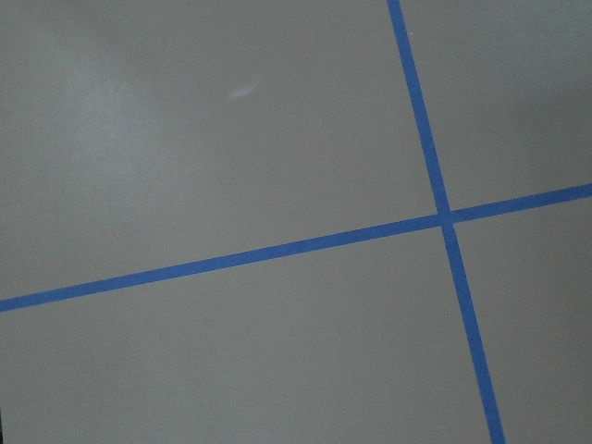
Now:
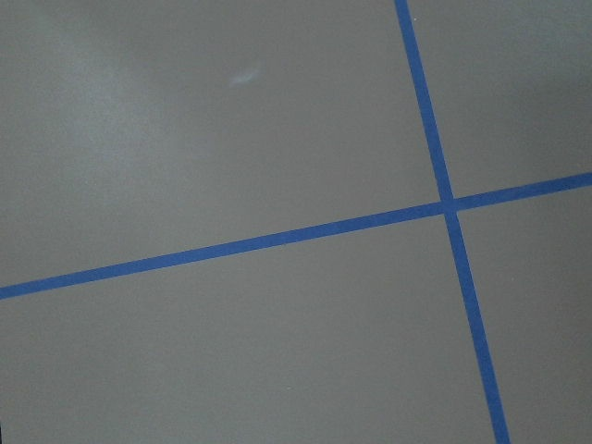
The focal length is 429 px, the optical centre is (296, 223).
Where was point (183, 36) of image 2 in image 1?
[182, 51]
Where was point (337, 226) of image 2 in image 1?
[335, 238]
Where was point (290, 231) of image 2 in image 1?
[289, 244]
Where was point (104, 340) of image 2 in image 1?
[105, 353]
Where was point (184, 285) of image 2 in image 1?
[184, 297]
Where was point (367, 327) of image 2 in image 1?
[366, 339]
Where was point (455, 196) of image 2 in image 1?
[452, 209]
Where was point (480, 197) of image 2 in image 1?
[477, 209]
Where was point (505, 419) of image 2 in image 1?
[503, 430]
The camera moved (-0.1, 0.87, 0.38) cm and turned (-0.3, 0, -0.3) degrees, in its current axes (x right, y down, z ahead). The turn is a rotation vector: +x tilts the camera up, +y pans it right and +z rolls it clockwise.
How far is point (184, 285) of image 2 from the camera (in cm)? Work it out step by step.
In image 1: (184, 297)
Lens distortion: small
Corrected for the turn = (184, 297) rotated by (0.3, 0, 0.3) degrees = (184, 294)
Shift in y = 294 - 285 = 9 px, too small to triangulate
Depth by eye ≈ 36.1 cm
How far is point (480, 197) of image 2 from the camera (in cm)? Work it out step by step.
In image 1: (477, 209)
Lens distortion: small
Corrected for the turn = (477, 209) rotated by (0.3, 0, 0.3) degrees = (477, 208)
Shift in y = 208 - 197 = 11 px
Pixels from centre = 208 - 223 = -15 px
Depth = (focal length × move down - pixels from centre × move ahead) / shift = (429 × 0.87 - (-15) × 0.38) / 11 = (373.23 - (-5.7)) / 11 = 378.93 / 11 = 34.4 cm
